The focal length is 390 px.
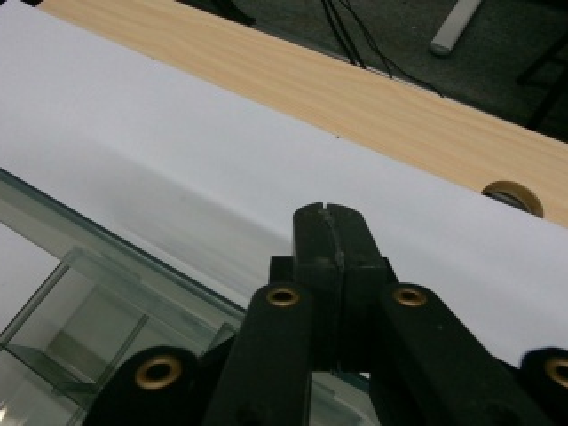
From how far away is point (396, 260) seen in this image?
267mm

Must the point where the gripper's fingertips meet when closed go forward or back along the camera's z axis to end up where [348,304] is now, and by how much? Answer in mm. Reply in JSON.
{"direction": "back", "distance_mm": 33}

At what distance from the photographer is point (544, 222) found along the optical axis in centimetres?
27.0

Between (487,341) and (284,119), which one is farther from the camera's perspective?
(284,119)

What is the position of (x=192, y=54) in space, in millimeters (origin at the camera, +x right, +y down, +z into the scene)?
(-95, -165, 402)

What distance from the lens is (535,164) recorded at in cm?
32.1

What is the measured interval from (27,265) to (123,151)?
0.111m

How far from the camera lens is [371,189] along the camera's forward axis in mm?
294

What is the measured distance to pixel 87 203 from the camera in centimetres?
30.4

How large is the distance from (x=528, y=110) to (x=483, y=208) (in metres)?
1.055

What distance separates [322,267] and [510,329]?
8.71 inches

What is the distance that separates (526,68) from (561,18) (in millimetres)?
284

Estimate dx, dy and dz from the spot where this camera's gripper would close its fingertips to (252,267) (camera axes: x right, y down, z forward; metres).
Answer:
(-0.033, 0.031, 0.158)

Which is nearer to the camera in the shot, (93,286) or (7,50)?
(93,286)

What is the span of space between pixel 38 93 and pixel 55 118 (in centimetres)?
3.9

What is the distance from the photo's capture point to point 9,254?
0.287 metres

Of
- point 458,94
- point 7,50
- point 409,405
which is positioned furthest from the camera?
point 458,94

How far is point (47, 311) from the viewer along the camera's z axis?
0.796 feet

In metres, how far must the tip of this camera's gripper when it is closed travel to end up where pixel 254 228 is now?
0.177

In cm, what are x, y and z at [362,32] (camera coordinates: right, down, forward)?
(26.8, -61.1, 129.5)

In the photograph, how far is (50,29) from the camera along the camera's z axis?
1.311ft

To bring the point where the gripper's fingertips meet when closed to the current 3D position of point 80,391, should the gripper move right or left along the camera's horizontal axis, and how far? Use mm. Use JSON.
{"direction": "left", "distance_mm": 128}

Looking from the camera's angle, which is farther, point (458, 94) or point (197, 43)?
point (458, 94)

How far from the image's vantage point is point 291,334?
0.062 metres

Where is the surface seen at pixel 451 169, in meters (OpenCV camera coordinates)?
(0.143, -0.037, 0.324)

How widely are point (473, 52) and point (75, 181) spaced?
1304 millimetres

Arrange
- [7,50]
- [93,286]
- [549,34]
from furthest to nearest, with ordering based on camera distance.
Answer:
1. [549,34]
2. [7,50]
3. [93,286]
